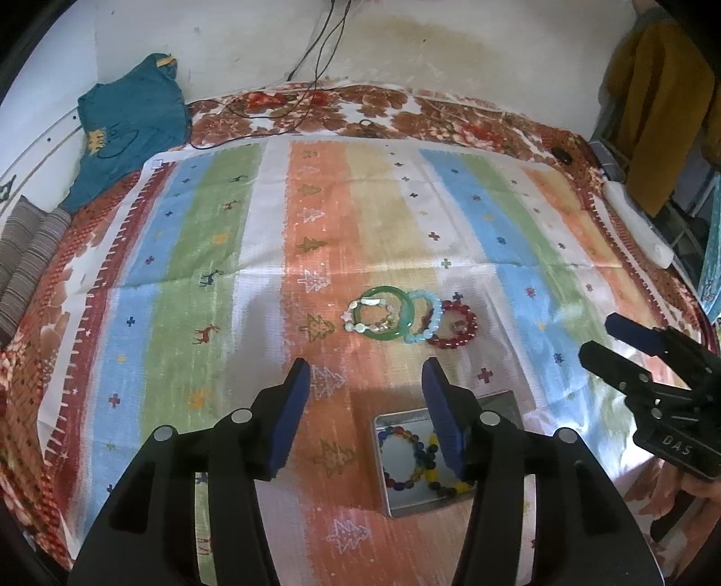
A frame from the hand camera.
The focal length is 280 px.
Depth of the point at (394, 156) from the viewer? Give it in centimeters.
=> 57.9 centimeters
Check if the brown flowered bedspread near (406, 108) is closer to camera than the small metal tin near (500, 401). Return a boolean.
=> false
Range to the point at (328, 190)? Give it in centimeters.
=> 46.8 centimeters
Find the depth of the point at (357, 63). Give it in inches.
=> 26.5 inches
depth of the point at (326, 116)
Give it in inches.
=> 25.9 inches
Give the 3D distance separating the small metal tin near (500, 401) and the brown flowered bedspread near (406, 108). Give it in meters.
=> 0.844 meters
